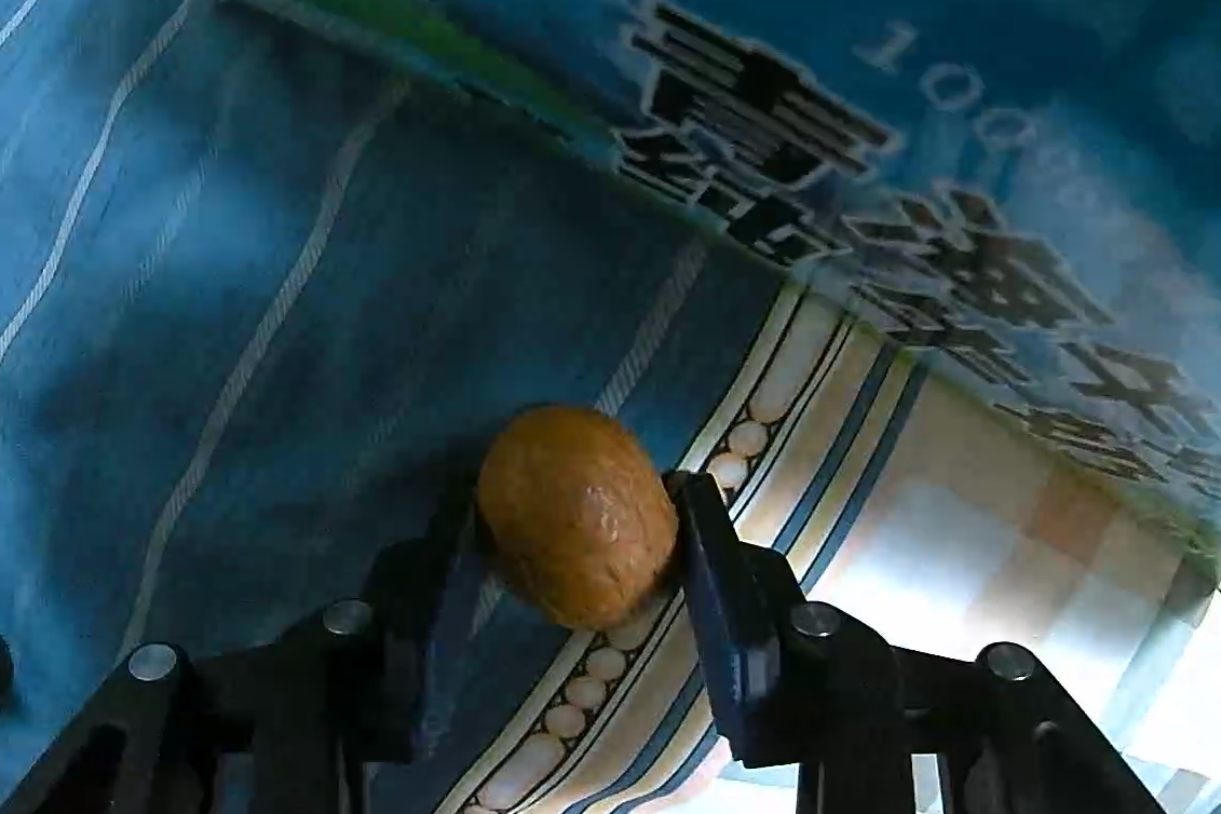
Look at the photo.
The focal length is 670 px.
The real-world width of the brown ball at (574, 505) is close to 2.9 cm.
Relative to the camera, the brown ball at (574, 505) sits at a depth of 9.8 cm.
